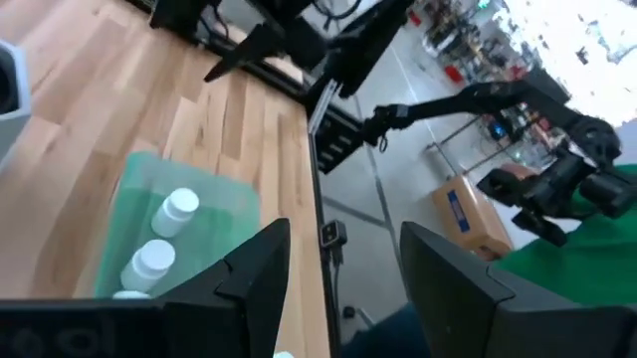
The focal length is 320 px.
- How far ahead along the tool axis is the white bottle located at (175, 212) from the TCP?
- ~26.8 cm.
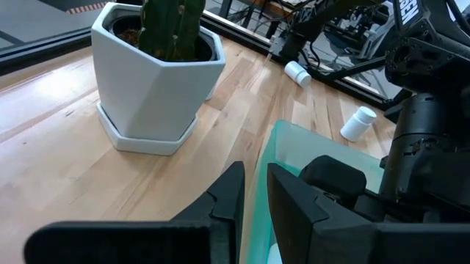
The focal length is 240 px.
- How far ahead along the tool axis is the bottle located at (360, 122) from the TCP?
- ~36.0 cm.
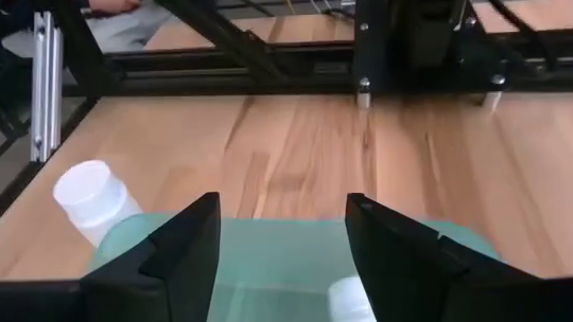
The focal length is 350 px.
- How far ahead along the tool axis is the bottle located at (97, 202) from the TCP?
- ~8.7 cm.
